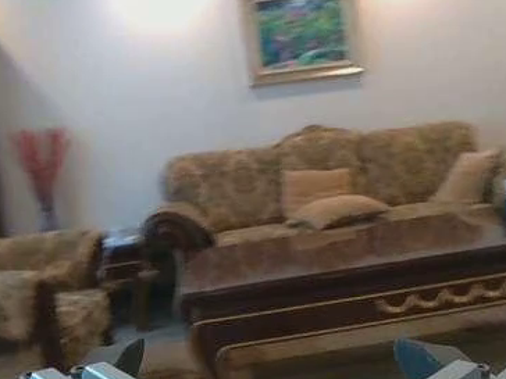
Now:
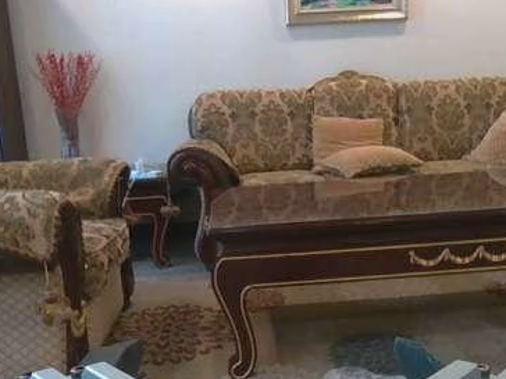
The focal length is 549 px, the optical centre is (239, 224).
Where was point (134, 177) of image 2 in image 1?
[110, 244]
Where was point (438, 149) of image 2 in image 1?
[405, 193]
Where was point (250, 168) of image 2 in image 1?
[225, 226]
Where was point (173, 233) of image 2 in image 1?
[153, 296]
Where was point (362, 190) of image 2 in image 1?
[335, 240]
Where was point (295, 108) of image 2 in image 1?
[264, 165]
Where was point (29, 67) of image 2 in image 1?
[3, 144]
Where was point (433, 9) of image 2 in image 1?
[386, 62]
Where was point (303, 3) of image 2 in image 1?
[264, 65]
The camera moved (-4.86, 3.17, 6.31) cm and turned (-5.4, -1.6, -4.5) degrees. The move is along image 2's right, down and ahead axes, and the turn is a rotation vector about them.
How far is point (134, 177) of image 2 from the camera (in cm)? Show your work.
Match in image 1: (110, 244)
Lens distortion: small
Without the rotation = (110, 244) rotated by (5.4, 1.6, 4.5) degrees = (127, 183)
Parallax in x = 127 − 134 = -7 px, too small to triangulate
Estimated depth ≈ 290.9 cm
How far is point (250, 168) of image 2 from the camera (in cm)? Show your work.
Match in image 1: (225, 226)
Lens distortion: small
Without the rotation = (225, 226) rotated by (5.4, 1.6, 4.5) degrees = (242, 174)
Parallax in x = 242 − 250 = -8 px, too small to triangulate
Estimated depth ≈ 339.5 cm
